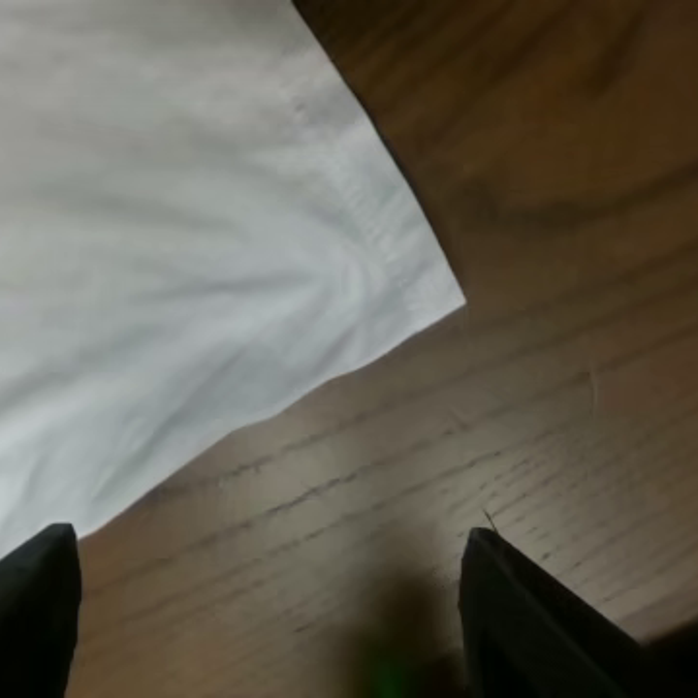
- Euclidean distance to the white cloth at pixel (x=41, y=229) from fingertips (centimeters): 18
